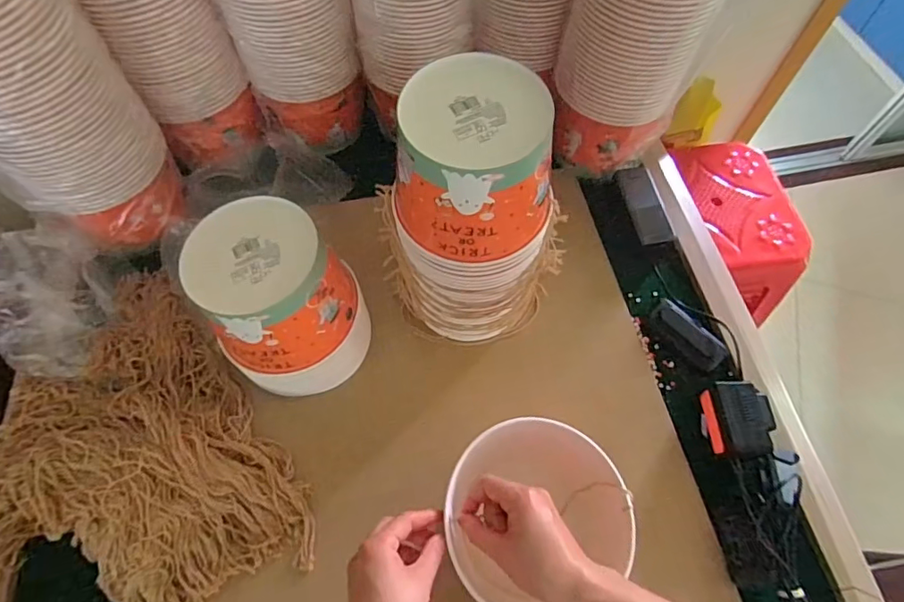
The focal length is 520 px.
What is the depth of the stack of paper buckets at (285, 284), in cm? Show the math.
Edge pixels: (219, 208), (337, 387)
Real size ≈ 23.6 cm
Size in the image = √((337 - 219)² + (387 - 208)²) = 214 px
Depth = focal length × real size / size in the image = 520 × 23.6 / 214 = 57.3 cm
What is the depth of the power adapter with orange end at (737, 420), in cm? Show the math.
Edge pixels: (737, 381), (737, 458)
Real size ≈ 8.8 cm
Size in the image = 458 - 381 = 77 px
Depth = focal length × real size / size in the image = 520 × 8.8 / 77 = 59.4 cm
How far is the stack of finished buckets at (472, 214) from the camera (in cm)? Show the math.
Edge pixels: (455, 53), (479, 342)
Real size ≈ 31.2 cm
Size in the image = √((479 - 455)² + (342 - 53)²) = 290 px
Depth = focal length × real size / size in the image = 520 × 31.2 / 290 = 55.9 cm
